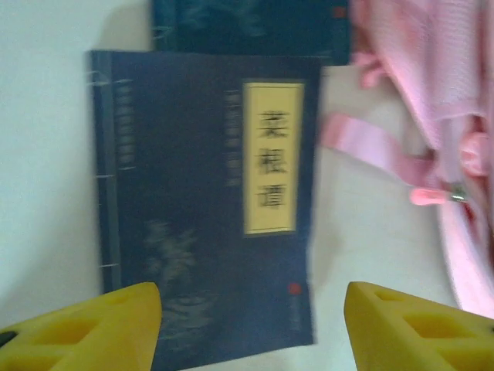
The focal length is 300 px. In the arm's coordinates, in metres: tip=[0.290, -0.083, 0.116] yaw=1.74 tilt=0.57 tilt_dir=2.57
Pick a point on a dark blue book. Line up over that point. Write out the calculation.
Dark blue book: at (201, 202)
Spot straight below the gripper: (189, 239)
Error right in the picture ≈ 0.008 m
Error up in the picture ≈ 0.022 m
Picture right, in the arm's axes = (cos(yaw), sin(yaw)) = (cos(1.74), sin(1.74)) = (-0.168, 0.986)
Picture up, in the arm's axes = (-sin(yaw), cos(yaw)) = (-0.986, -0.168)
Move = error right * picture right + error up * picture up = 0.008 * (-0.168, 0.986) + 0.022 * (-0.986, -0.168) = (-0.023, 0.004) m
New position = tip + move = (0.290, -0.083) + (-0.023, 0.004) = (0.267, -0.079) m
Distance to move = sqrt((-0.023)^2 + 0.004^2) = 0.023 m
Lined up already (within 0.02 m)? 0.023 >= 0.02, so no
